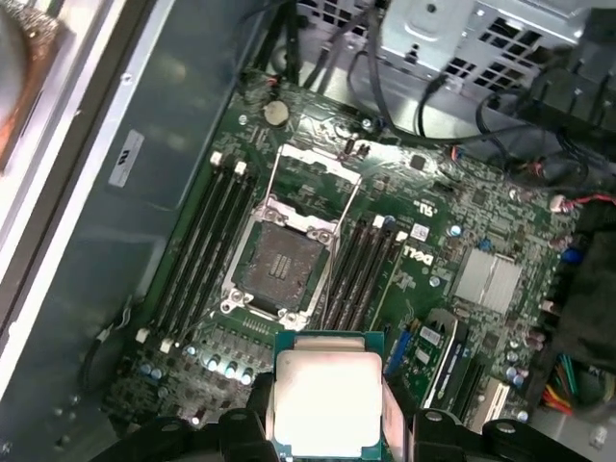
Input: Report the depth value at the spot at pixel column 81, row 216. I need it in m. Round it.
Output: approx. 0.16 meters
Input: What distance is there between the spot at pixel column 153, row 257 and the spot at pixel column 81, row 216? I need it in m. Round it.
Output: approx. 0.14 meters
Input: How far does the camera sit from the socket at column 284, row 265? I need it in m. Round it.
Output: approx. 0.31 meters
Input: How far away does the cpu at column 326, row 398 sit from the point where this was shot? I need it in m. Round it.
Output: approx. 0.15 meters
